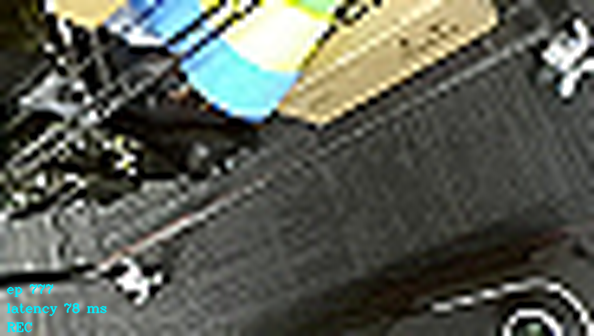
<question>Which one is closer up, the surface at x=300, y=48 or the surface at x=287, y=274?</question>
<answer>The surface at x=300, y=48.</answer>
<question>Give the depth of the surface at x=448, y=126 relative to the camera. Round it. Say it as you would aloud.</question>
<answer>Ninety-three centimetres.</answer>
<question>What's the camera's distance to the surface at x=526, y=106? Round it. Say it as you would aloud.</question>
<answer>Eighty-six centimetres.</answer>
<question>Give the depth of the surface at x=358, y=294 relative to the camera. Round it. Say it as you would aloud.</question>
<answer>Ninety-nine centimetres.</answer>
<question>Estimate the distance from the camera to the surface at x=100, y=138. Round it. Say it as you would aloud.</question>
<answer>Eighty-two centimetres.</answer>
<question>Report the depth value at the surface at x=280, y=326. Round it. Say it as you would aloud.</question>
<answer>One hundred six centimetres.</answer>
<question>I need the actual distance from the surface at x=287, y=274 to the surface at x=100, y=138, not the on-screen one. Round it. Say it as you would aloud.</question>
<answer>Forty-three centimetres.</answer>
